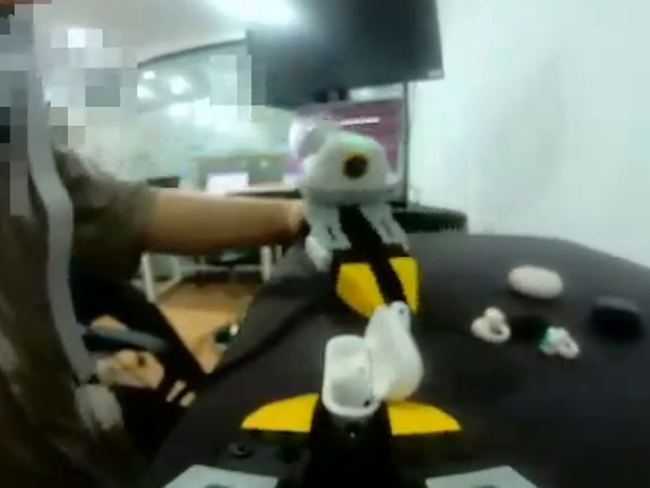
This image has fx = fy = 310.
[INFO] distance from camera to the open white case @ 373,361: 10.7 cm
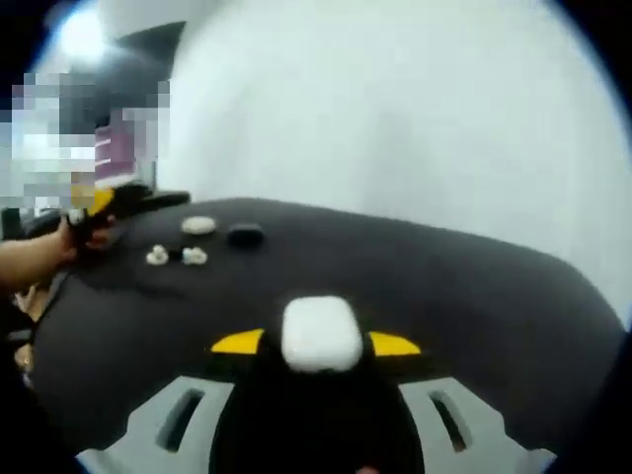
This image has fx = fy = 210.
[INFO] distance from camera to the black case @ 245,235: 28.8 cm
